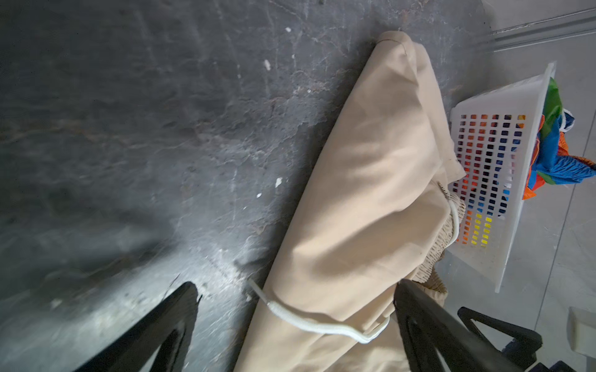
Input: Do the fingers need to come up or go down in the wrist cam's view to aim at the white perforated basket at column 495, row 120?
Output: Up.
Input: Current distance from fingertips to the white drawstring at column 307, row 324? Roughly is fine. Don't use digits.
Output: Two inches.
Input: What's the along-axis gap between the gripper tips and the white perforated basket? Roughly is fine. Don't use digits.
Output: Ten inches.
Input: Looking at the image, does the white perforated basket sit to the right of the end effector?
Output: Yes.
